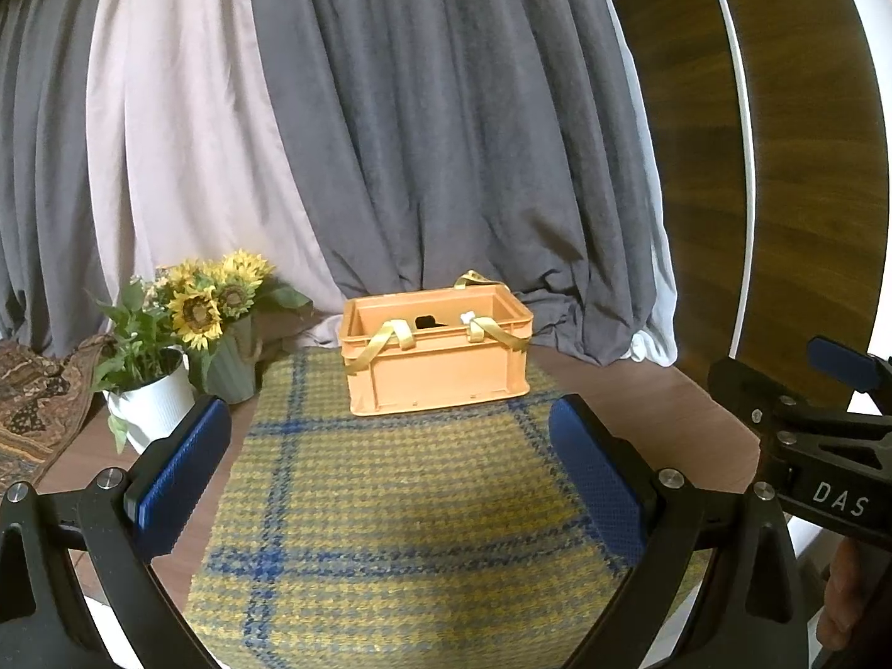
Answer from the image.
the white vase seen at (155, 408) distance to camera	43.0 cm
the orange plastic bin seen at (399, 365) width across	27.9 cm
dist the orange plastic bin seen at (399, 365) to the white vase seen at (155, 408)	35.6 cm
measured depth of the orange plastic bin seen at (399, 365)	56.2 cm
